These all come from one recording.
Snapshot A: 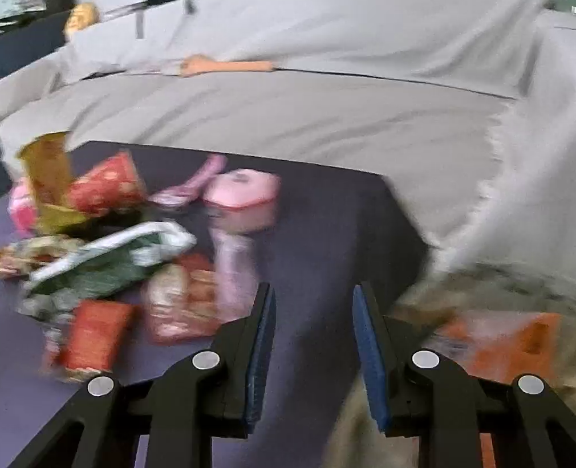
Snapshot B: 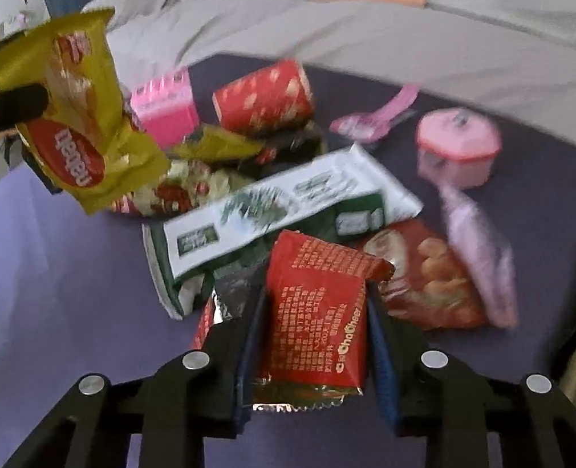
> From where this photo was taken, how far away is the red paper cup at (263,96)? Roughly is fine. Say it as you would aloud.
Twenty-nine centimetres
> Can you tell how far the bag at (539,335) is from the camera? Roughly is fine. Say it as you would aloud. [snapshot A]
Nineteen centimetres
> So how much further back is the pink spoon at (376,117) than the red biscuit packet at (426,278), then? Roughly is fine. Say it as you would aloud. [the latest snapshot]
Twelve centimetres
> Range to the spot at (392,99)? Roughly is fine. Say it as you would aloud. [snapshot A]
Sixty-four centimetres
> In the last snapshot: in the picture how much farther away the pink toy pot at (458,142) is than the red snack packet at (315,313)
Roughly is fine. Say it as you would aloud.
Twelve centimetres
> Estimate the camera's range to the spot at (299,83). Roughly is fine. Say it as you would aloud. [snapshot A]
Seventy-nine centimetres
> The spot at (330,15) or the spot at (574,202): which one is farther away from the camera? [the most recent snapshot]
The spot at (330,15)
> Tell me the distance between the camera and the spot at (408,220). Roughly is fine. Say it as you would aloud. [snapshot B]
Twenty-one centimetres
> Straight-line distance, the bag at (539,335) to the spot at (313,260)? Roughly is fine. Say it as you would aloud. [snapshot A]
Nineteen centimetres
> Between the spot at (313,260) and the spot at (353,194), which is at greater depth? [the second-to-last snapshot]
The spot at (353,194)
